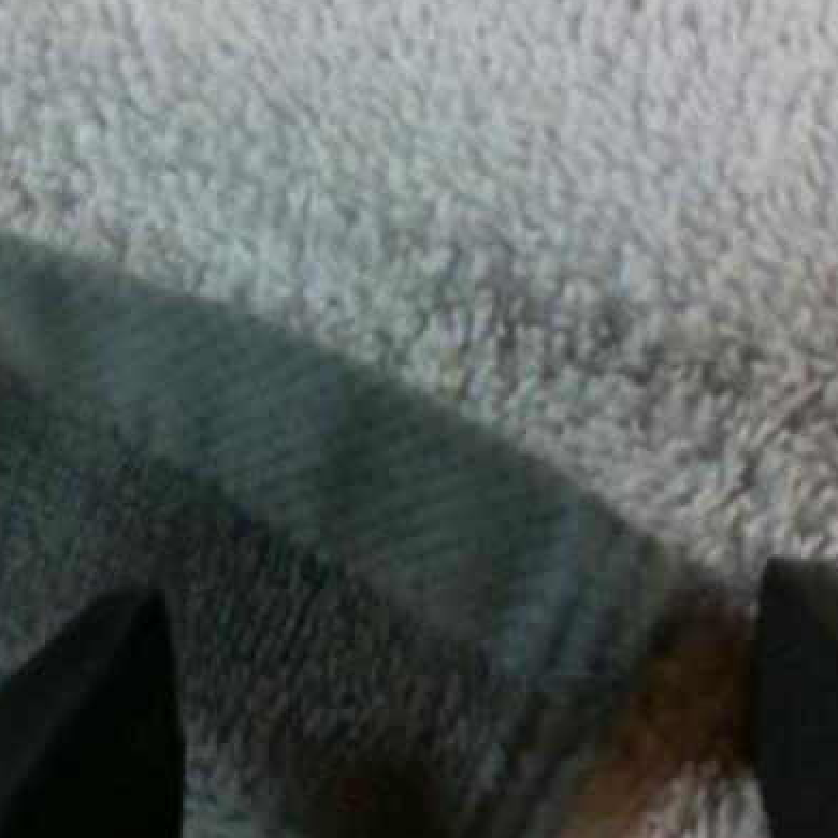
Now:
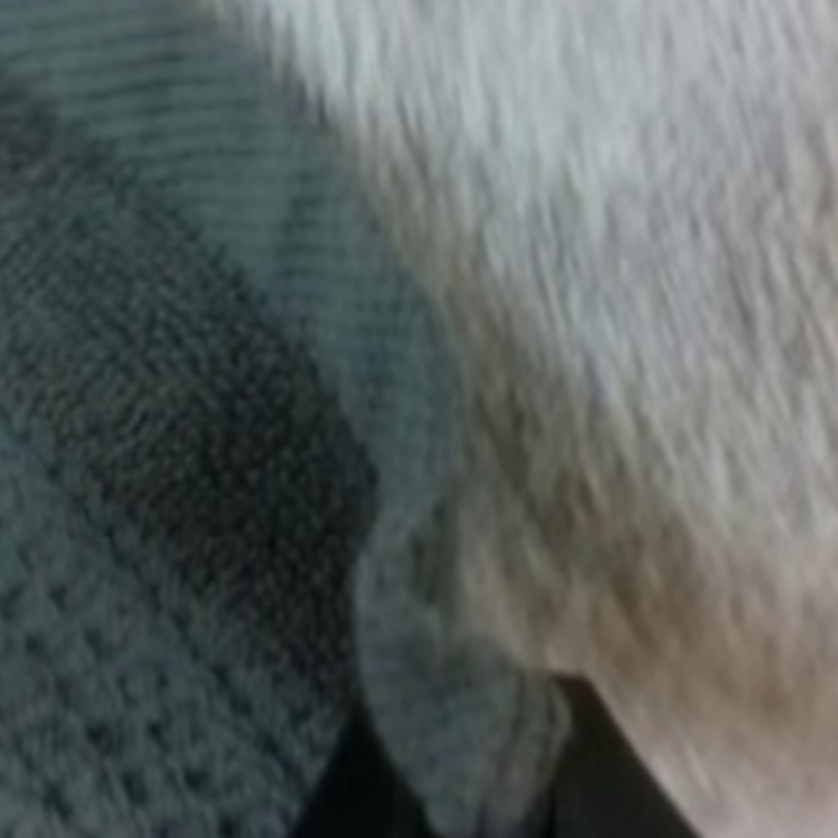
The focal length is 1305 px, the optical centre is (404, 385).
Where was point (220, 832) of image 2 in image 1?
out of view
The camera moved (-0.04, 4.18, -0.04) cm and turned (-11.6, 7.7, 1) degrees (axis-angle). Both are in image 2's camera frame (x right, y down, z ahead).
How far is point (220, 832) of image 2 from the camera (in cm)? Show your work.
Same point in image 1: out of view, so can't triangulate
Depth by eye ≈ 14.1 cm
